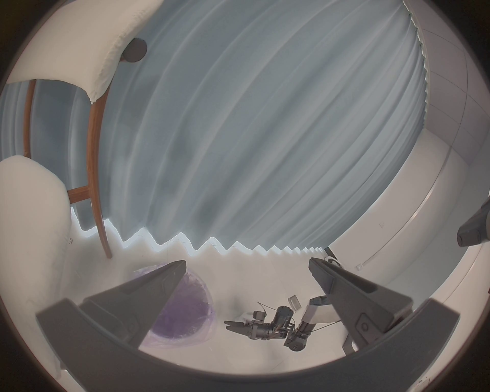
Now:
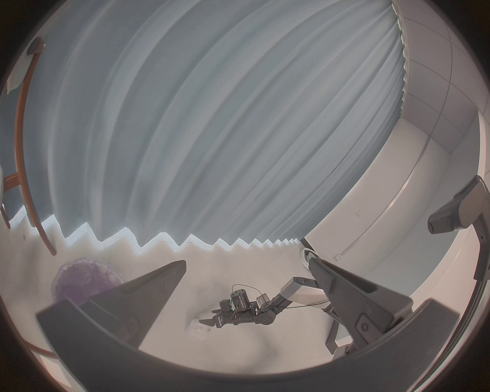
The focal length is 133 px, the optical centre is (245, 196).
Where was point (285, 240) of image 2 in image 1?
[311, 248]
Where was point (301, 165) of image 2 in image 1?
[335, 183]
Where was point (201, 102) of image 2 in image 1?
[272, 137]
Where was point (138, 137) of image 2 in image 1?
[215, 161]
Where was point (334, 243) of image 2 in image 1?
[357, 253]
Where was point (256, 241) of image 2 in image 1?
[287, 248]
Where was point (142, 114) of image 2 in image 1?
[222, 142]
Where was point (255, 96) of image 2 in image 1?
[306, 129]
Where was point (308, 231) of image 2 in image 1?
[332, 240]
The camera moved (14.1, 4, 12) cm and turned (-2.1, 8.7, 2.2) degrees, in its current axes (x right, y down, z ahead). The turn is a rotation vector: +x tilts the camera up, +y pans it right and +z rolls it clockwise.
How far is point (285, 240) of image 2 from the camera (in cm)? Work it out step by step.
In image 1: (311, 248)
Lens distortion: too large to triangulate
Estimated depth ≈ 173.2 cm
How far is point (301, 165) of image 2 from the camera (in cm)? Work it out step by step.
In image 1: (335, 183)
Lens distortion: too large to triangulate
Estimated depth ≈ 71.7 cm
